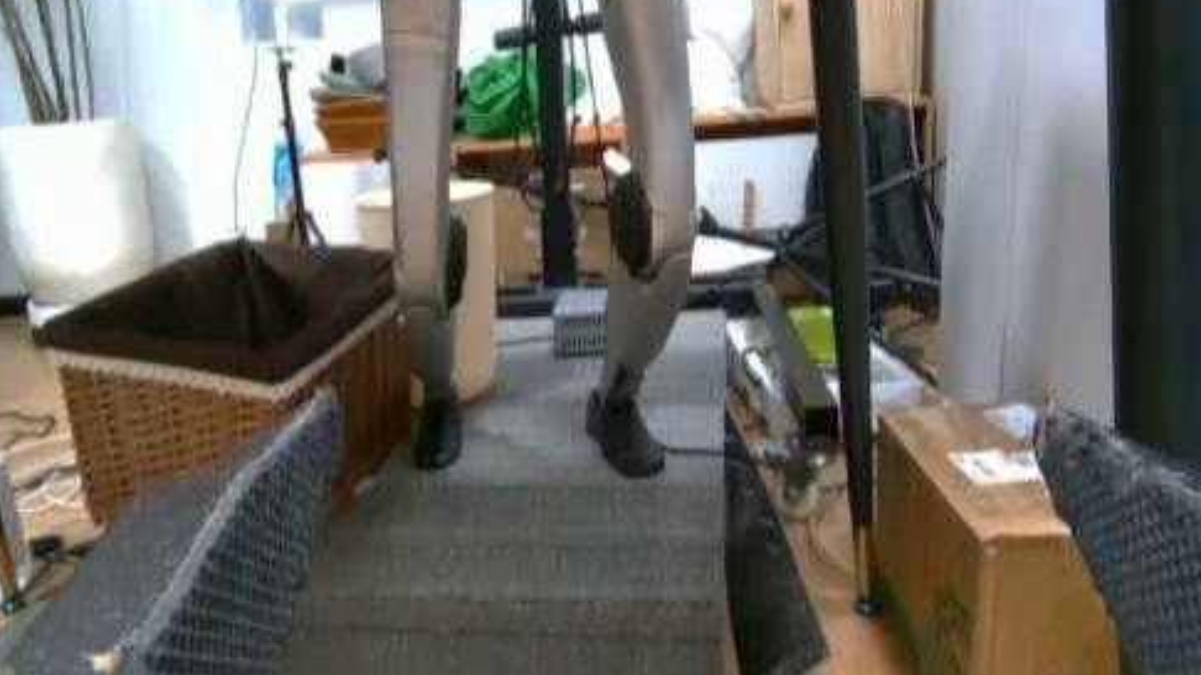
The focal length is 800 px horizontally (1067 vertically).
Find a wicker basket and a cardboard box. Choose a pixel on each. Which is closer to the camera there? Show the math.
Wicker basket: at (149, 421), depth ~ 97.5 cm
Cardboard box: at (984, 587), depth ~ 73.7 cm
Comparison: 73.7 < 97.5
Answer: cardboard box
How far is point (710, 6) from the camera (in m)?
2.339
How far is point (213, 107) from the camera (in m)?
2.597
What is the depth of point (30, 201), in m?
2.278
